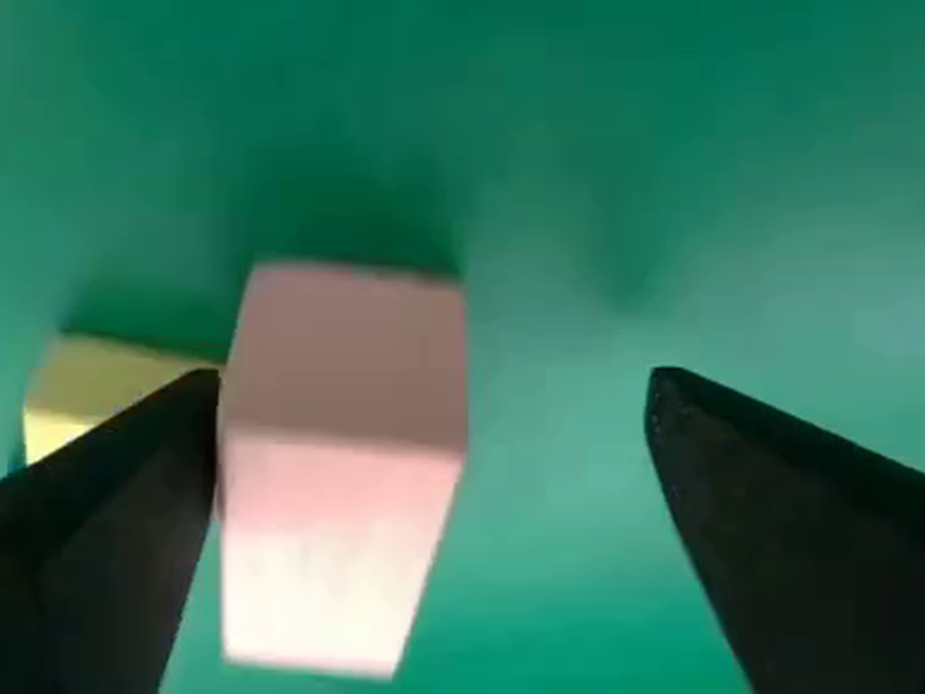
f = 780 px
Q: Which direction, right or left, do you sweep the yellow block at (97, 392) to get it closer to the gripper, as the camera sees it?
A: Right.
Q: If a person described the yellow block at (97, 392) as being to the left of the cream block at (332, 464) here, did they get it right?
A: Yes.
